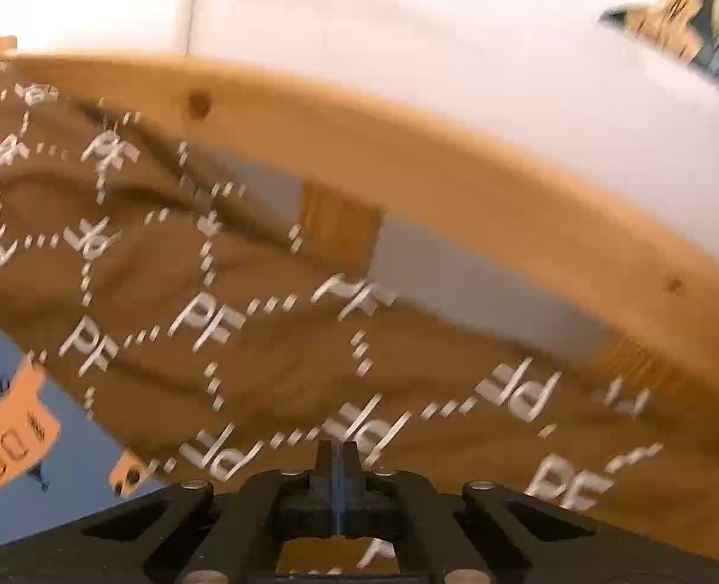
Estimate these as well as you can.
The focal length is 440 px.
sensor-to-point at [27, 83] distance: 26 centimetres
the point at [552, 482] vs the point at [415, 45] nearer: The point at [552, 482]
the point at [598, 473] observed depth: 15 centimetres
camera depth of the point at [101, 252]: 24 centimetres
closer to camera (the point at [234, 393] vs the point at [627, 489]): The point at [627, 489]
